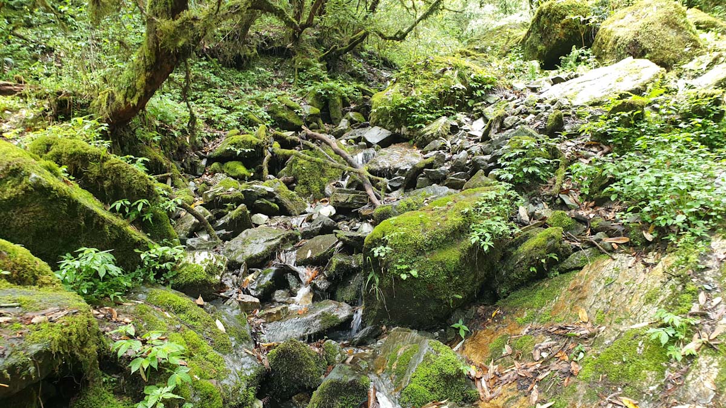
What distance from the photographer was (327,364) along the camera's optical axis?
4.27m

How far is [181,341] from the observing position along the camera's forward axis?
10.8 feet

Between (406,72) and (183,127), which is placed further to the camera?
(406,72)

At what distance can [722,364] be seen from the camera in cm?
268

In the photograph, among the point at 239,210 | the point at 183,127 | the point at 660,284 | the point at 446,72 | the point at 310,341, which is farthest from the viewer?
the point at 446,72

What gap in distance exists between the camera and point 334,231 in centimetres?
659

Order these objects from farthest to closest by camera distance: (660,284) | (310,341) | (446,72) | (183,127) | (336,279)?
(446,72)
(183,127)
(336,279)
(310,341)
(660,284)

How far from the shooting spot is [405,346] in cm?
419

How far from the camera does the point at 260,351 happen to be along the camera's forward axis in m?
4.37

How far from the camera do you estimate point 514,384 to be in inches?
140

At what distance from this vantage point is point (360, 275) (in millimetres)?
5527

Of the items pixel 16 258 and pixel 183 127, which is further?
pixel 183 127

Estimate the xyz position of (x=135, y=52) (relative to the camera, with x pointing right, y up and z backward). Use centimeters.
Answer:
(-474, 317, -739)

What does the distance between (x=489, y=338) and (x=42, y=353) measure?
161 inches

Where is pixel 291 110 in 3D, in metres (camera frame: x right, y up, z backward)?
(-2.50, 3.25, -12.34)

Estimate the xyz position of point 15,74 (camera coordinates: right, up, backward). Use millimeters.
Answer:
(-7620, 2852, -7762)

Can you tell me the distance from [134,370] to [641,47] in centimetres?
1178

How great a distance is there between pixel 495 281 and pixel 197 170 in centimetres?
772

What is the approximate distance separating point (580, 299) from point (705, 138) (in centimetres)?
316

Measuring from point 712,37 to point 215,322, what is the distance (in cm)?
1227

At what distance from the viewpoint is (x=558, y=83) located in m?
9.73

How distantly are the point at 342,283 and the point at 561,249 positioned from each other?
317 centimetres

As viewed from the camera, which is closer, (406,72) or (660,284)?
(660,284)
